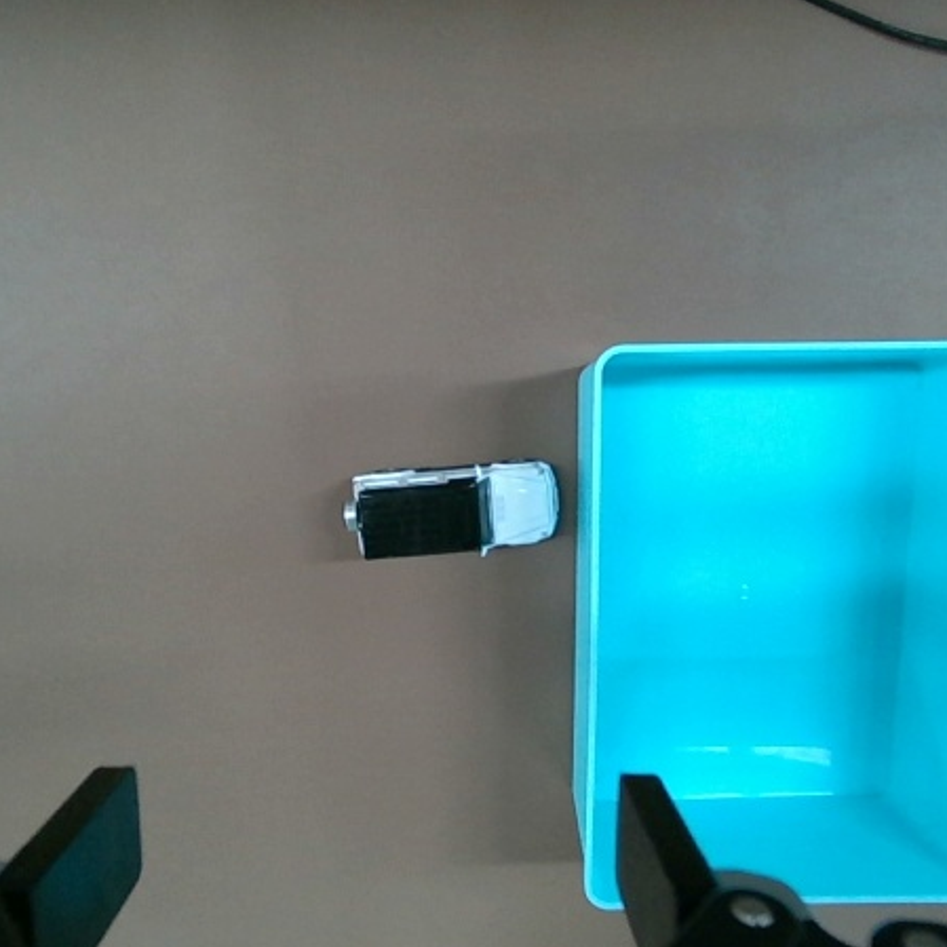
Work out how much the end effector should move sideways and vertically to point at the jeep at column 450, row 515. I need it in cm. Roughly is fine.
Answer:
right 2cm, up 1cm
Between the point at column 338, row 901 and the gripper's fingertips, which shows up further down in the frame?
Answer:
the point at column 338, row 901
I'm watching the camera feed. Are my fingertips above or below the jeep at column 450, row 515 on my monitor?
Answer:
below
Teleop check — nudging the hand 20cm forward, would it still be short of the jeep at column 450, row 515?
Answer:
yes
